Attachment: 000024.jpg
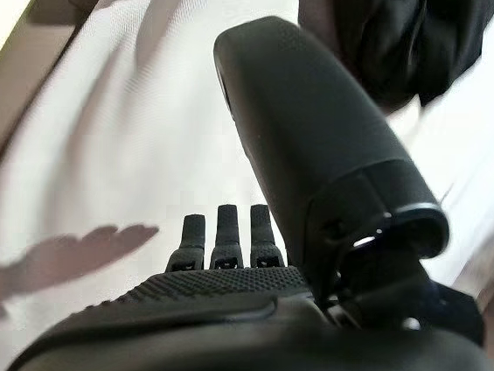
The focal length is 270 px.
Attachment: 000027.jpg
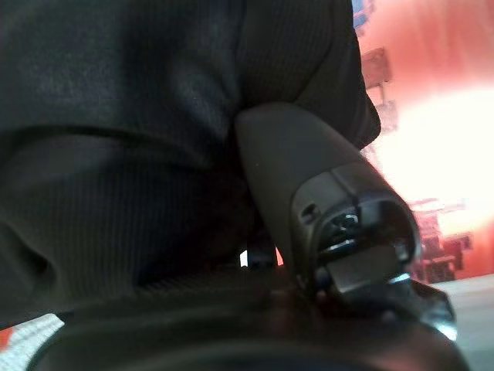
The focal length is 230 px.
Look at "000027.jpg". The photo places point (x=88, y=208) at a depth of 68 mm.
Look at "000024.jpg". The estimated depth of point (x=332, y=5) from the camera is 319 mm.
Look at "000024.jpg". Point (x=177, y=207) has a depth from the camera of 346 mm.
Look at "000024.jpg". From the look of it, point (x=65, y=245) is 321 mm from the camera.
